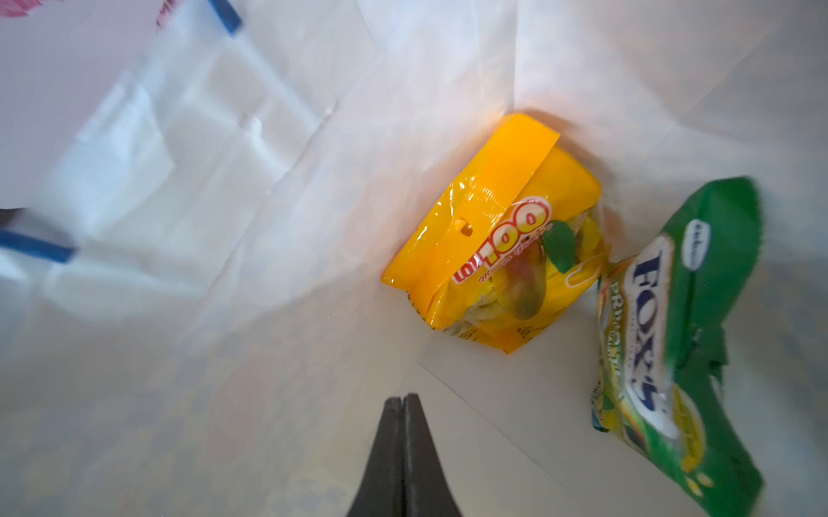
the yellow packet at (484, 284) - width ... 0.127 metres
